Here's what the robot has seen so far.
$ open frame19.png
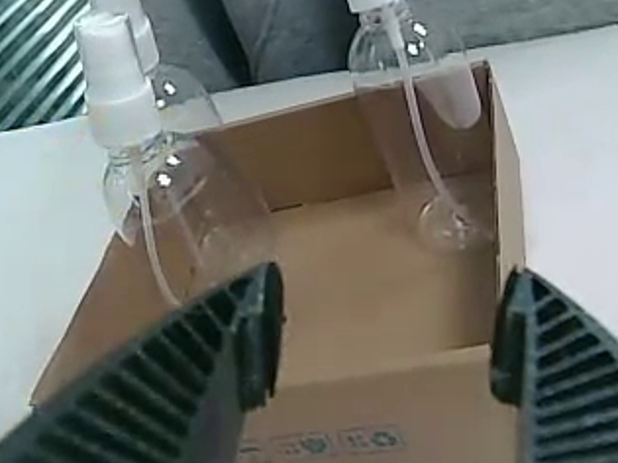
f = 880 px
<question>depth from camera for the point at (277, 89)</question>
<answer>~59.5 cm</answer>
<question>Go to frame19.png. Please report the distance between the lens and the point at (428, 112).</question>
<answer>~34.4 cm</answer>
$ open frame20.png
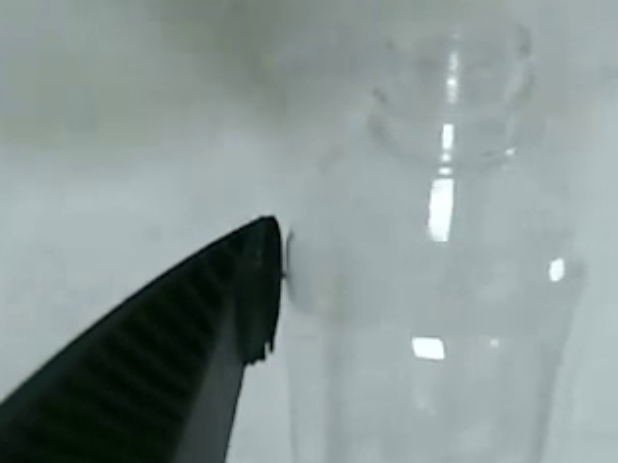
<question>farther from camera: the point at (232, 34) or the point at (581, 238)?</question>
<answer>the point at (581, 238)</answer>
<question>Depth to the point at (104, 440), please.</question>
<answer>~9.6 cm</answer>
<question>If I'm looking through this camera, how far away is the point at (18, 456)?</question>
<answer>~9.3 cm</answer>
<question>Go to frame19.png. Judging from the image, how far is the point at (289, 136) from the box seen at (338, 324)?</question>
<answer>~9.3 cm</answer>
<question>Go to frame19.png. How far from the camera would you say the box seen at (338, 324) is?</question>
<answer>~37.0 cm</answer>
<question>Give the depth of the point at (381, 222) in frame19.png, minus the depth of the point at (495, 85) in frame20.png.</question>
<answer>25.2 cm</answer>
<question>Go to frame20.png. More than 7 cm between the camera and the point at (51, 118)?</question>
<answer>yes</answer>
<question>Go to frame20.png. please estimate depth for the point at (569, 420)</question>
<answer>~20.5 cm</answer>
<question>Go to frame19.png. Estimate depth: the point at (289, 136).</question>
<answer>~40.7 cm</answer>
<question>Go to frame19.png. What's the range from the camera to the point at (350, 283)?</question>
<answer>~38.6 cm</answer>
